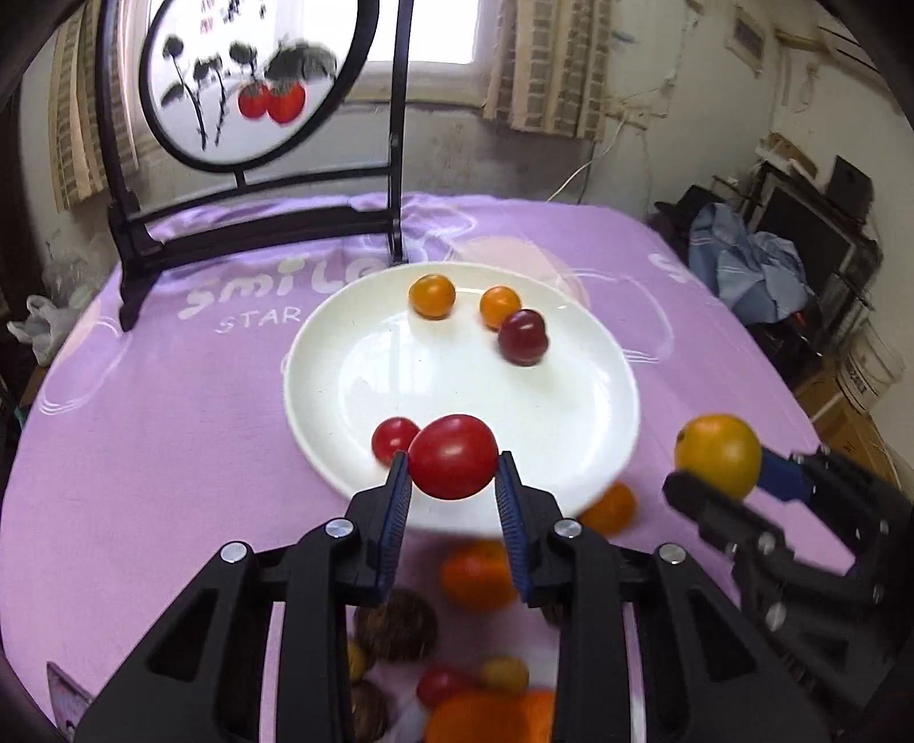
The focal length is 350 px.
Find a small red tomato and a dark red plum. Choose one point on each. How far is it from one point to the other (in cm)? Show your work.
Small red tomato: pixel (393, 437), depth ≈ 19.7 cm
Dark red plum: pixel (523, 338), depth ≈ 26.6 cm
Offset across the image ≈ 10.9 cm
Depth offset = 26.6 − 19.7 = 6.9 cm
Straight-line distance = √(offset across the image² + depth offset²) = √(10.9² + 6.9²) = 12.9 cm
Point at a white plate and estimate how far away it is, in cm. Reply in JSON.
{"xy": [355, 366], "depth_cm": 26.7}
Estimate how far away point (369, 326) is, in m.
0.293
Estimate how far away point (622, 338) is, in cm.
31.9
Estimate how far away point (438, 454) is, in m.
0.110
